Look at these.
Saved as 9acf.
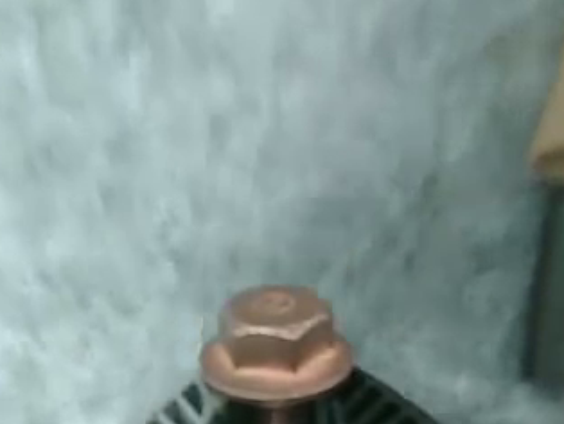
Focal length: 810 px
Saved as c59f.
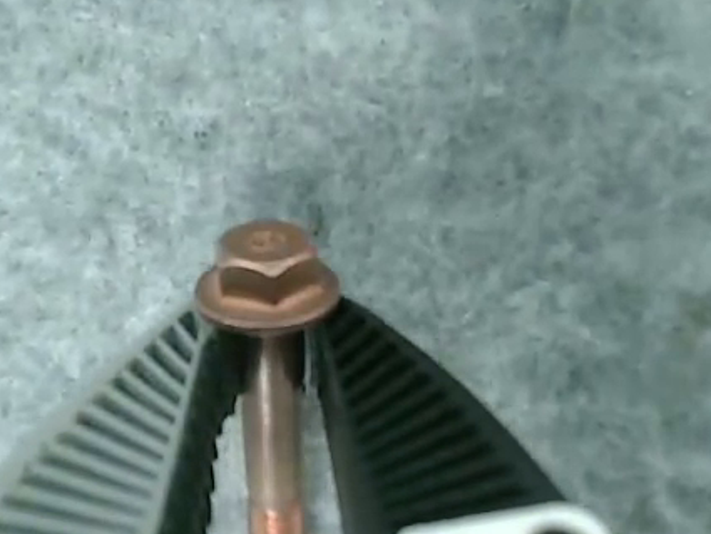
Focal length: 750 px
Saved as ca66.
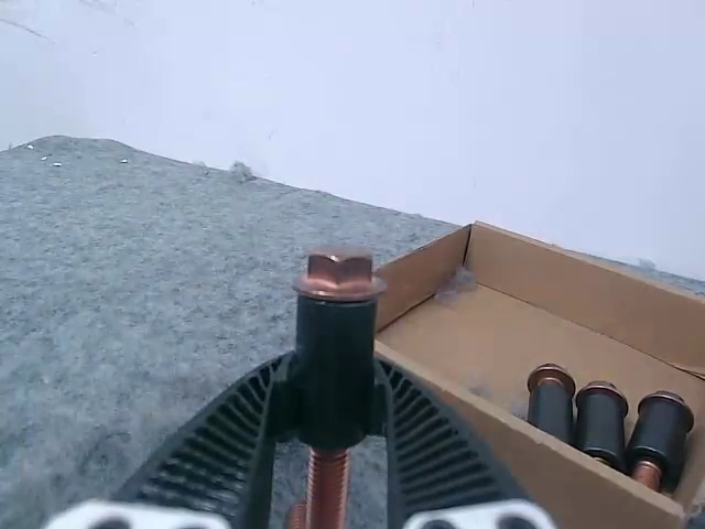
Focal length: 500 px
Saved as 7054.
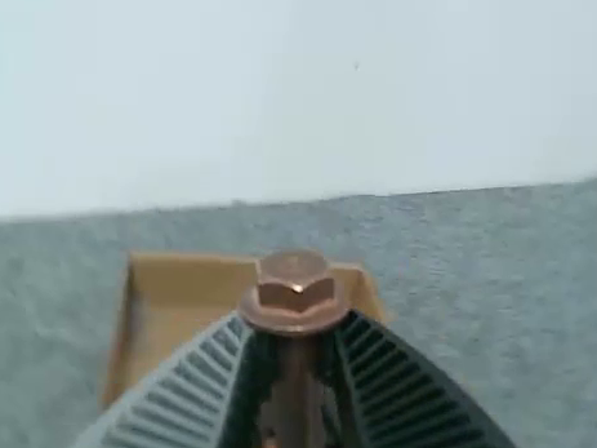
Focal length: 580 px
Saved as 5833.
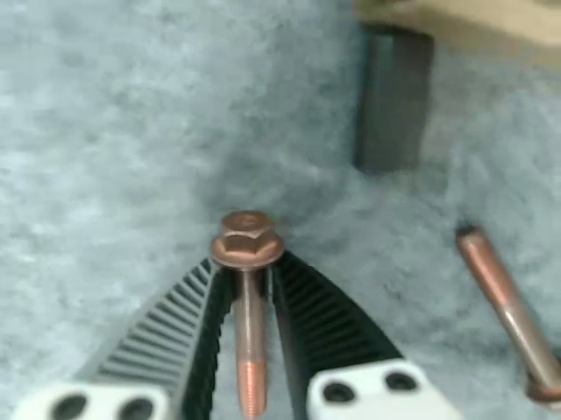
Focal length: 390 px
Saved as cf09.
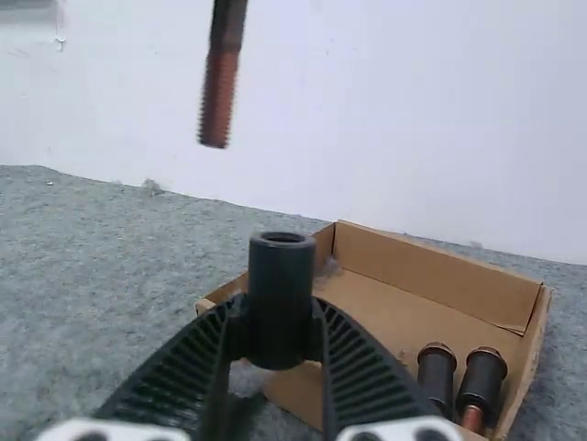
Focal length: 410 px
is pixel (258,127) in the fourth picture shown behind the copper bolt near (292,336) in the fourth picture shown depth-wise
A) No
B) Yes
B
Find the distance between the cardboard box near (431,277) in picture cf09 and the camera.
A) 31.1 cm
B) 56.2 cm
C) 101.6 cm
A
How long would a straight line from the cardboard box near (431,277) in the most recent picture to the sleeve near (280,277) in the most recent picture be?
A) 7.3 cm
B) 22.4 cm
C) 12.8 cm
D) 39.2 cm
B
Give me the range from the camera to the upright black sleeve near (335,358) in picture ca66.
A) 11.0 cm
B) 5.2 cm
A
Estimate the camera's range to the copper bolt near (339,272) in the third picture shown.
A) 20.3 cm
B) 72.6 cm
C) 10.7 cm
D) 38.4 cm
C
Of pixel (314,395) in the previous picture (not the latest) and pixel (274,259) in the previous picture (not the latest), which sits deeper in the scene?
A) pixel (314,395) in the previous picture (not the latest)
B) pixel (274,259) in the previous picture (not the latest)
B
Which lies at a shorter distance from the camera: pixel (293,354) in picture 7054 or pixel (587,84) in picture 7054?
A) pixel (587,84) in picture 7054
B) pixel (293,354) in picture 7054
B
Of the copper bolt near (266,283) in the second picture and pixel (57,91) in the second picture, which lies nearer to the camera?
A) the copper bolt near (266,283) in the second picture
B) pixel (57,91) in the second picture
A
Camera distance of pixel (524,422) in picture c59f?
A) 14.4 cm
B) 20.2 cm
A
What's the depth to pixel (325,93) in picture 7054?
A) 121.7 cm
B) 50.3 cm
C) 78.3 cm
B
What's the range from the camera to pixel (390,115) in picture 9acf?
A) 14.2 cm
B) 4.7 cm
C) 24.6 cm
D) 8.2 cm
A
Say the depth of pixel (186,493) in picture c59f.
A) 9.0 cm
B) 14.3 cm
A
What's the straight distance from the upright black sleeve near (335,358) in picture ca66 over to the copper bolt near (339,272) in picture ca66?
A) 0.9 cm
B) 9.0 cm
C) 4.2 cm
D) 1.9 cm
D
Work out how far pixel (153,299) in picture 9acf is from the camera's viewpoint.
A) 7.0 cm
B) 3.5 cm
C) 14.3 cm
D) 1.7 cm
C
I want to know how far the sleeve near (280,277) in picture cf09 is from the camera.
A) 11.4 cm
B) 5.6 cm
A
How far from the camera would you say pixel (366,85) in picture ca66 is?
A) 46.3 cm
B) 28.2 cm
A
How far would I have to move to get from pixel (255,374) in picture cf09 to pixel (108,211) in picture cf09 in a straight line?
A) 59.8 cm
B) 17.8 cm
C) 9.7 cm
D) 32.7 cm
D
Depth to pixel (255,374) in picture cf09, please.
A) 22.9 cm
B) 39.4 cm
A
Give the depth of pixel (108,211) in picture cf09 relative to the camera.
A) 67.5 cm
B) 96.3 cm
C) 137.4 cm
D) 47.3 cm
D
